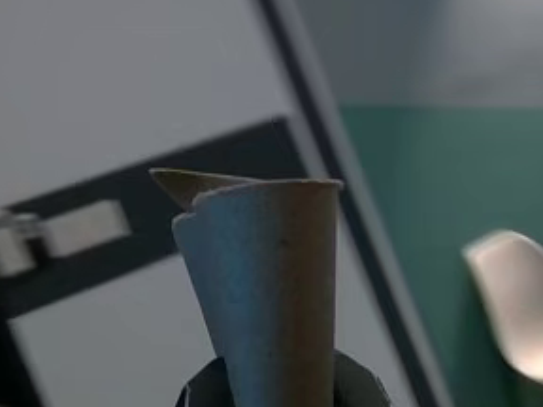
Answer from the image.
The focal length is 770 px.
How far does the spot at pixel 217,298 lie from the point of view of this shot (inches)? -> About 3.3 in.
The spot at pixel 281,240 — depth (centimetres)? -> About 8.1 cm.
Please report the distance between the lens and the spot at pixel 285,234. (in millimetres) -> About 81 mm.
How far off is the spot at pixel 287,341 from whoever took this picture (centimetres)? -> About 8.0 cm.
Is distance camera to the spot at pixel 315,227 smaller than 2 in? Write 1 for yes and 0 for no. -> 0
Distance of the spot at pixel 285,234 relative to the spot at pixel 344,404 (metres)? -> About 0.022 m.
